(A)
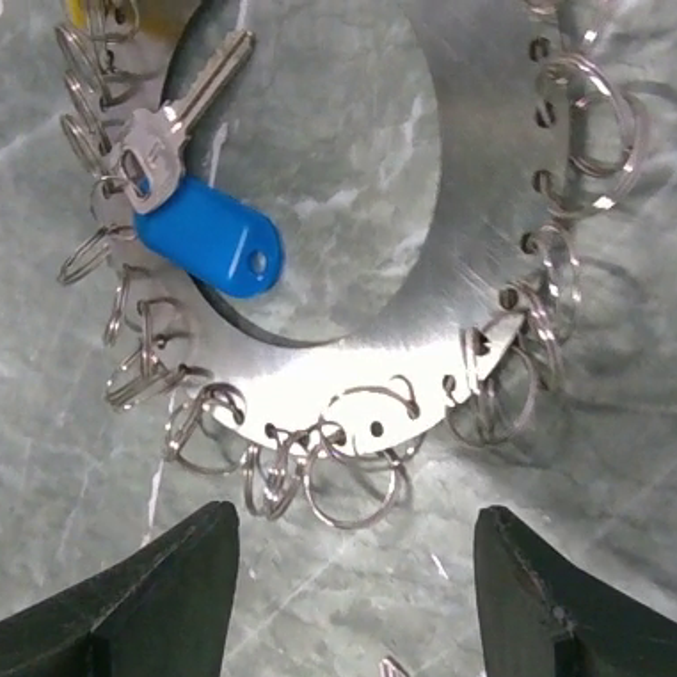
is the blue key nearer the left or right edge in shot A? Left
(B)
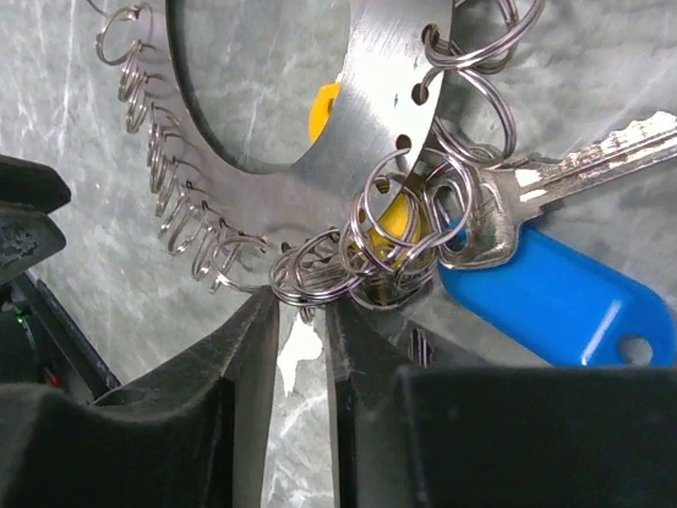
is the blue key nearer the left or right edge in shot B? Right
